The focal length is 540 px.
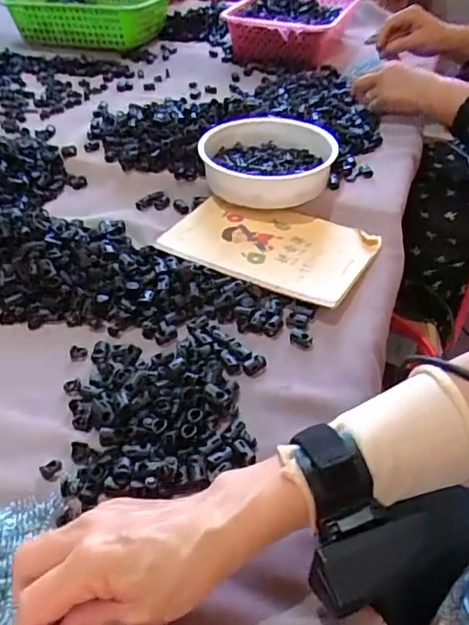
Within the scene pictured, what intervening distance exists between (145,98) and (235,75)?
19.0 centimetres

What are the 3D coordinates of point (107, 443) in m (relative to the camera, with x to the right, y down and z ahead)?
(-0.092, 0.096, 0.391)

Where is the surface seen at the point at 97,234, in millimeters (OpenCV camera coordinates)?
(-144, -82, 571)

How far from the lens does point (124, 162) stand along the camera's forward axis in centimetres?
69.7

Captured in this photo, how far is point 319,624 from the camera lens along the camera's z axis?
30.5cm

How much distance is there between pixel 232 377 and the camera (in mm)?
446

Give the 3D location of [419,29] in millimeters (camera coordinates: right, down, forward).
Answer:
(320, -491, 931)

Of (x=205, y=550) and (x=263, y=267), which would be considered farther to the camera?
(x=263, y=267)

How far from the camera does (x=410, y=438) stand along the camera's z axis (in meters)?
0.307

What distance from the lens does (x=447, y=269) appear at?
0.849 meters

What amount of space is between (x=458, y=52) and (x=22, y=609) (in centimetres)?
109.4

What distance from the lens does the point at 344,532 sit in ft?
0.966

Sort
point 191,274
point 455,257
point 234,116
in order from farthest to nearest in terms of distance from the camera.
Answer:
point 455,257 → point 234,116 → point 191,274

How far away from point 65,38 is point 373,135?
0.694 m

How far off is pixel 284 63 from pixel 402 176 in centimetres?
42.8

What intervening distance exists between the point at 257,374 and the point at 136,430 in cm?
11.4

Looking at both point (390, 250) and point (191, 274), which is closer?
point (191, 274)

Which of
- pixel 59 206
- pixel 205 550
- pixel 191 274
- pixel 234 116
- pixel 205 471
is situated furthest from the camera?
pixel 234 116

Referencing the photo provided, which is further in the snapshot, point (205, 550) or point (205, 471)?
point (205, 471)

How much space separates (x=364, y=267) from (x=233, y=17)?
0.706 m

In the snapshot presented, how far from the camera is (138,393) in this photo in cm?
41.6

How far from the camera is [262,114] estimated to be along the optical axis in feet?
2.437

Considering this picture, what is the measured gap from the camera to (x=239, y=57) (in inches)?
40.56
